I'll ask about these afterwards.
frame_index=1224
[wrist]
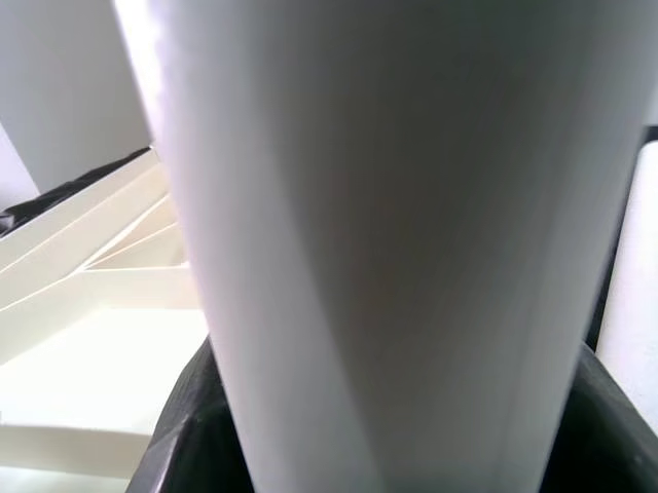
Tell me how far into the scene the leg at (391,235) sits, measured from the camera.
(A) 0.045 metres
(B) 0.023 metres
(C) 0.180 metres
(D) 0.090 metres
(A) 0.045 metres
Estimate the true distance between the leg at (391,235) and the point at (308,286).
0.011 metres.
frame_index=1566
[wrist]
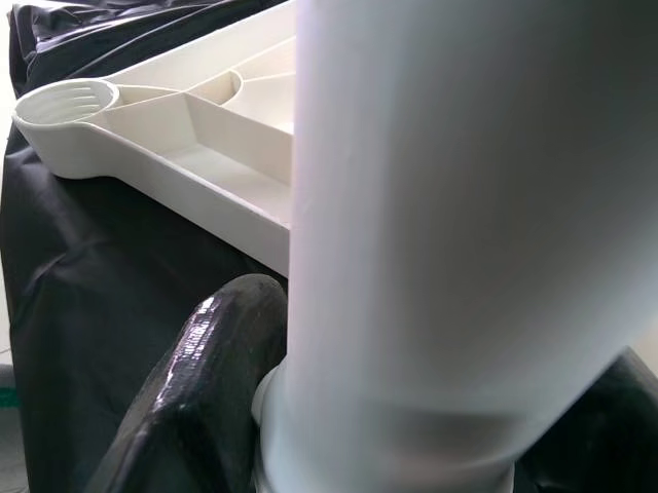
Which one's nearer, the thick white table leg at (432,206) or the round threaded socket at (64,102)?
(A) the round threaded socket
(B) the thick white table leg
(B) the thick white table leg
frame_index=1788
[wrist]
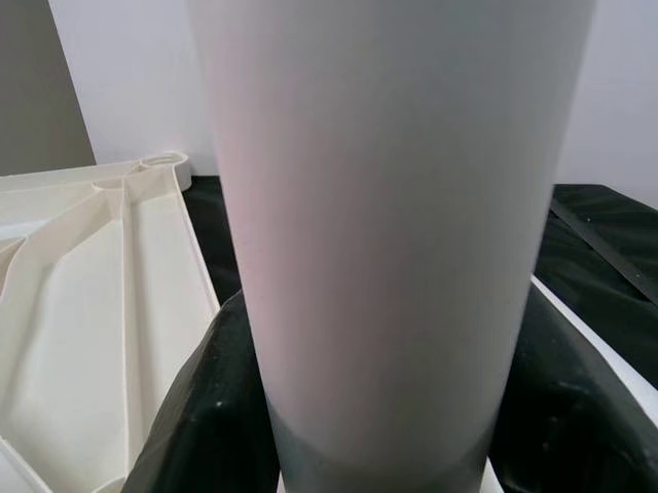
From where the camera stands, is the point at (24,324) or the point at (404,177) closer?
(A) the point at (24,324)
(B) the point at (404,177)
(B) the point at (404,177)
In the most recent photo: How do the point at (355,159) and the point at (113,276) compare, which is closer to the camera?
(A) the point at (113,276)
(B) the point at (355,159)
(B) the point at (355,159)
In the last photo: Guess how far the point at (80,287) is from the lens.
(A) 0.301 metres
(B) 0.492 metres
(A) 0.301 metres
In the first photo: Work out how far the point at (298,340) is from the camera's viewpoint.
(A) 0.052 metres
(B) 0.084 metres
(A) 0.052 metres
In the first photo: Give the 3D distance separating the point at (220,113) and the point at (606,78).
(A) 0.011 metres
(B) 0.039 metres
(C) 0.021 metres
(B) 0.039 metres
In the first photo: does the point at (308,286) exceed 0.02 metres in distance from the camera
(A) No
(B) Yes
(B) Yes
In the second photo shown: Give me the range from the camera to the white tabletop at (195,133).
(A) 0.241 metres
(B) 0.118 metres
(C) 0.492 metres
(A) 0.241 metres
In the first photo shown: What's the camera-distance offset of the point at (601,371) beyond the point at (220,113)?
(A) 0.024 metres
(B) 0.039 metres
(A) 0.024 metres
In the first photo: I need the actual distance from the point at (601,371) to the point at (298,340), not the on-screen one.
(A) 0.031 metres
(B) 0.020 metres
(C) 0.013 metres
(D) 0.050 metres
(D) 0.050 metres
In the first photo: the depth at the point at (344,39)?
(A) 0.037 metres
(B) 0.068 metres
(A) 0.037 metres
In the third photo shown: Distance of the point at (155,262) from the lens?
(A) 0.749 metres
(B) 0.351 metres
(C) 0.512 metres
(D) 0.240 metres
(B) 0.351 metres
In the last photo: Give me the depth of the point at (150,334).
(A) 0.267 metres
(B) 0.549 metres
(A) 0.267 metres
